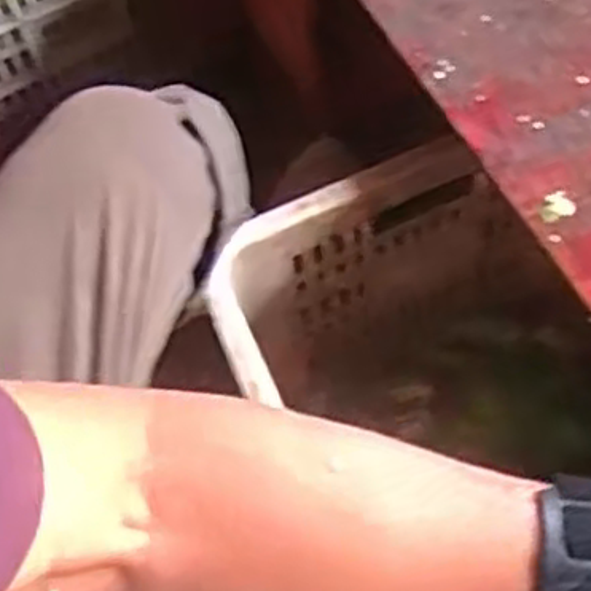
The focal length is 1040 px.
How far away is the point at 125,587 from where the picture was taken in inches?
13.81

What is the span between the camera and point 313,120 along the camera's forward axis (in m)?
1.090

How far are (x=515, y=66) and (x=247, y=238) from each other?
213 millimetres

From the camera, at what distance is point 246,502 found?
355 millimetres

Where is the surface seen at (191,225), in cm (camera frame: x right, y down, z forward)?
(-6.1, -4.2, 62.1)

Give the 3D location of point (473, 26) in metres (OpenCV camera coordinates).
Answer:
(0.123, -0.185, 0.696)

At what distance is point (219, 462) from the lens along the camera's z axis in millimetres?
358

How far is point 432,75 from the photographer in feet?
2.220

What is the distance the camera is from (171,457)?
35.6 cm

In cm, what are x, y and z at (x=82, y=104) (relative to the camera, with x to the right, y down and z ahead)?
(-11.7, -10.5, 57.0)

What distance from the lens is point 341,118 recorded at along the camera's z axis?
3.517ft

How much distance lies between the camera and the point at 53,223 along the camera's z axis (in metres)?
0.603

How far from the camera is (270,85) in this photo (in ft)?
3.558

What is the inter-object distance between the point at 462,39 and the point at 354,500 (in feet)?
1.375
